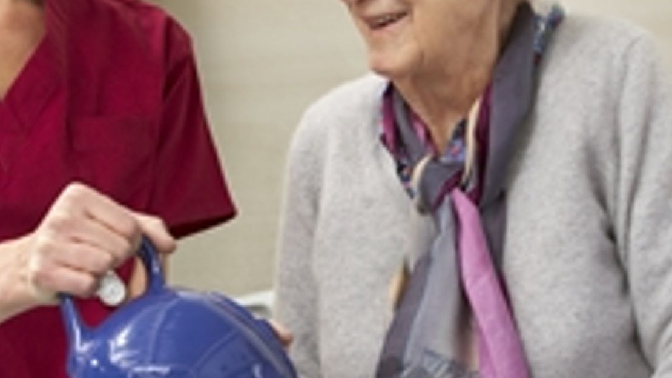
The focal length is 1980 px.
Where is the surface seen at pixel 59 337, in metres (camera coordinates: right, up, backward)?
(-0.22, -0.12, -1.60)

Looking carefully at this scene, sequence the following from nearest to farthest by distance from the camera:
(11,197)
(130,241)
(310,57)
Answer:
(130,241) → (11,197) → (310,57)

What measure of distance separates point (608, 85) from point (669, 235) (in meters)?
0.15

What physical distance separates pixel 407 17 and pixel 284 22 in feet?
4.12

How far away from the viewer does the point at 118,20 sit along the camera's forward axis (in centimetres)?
170

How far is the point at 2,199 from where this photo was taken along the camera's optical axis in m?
1.57

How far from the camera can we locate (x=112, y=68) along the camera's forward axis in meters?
1.67

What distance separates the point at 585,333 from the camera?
5.40 ft

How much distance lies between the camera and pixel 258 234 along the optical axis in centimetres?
303

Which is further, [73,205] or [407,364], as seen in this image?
[407,364]

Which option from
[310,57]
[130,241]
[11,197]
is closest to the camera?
[130,241]

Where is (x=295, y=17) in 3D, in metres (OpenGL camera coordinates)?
(-0.06, 0.26, -2.95)

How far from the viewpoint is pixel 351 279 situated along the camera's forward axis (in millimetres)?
1754

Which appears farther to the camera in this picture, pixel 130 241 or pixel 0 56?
pixel 0 56

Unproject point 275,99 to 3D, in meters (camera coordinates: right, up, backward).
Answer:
(-0.09, 0.14, -2.98)

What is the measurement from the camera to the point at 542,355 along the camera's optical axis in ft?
5.41

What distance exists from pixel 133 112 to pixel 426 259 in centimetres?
28

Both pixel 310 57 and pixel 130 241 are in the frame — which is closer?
pixel 130 241

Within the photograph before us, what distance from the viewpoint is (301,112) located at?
9.70ft

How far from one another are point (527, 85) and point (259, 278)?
1.38 metres

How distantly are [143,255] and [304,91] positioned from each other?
66.4 inches

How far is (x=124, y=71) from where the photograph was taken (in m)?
1.68

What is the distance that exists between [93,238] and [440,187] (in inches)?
19.9
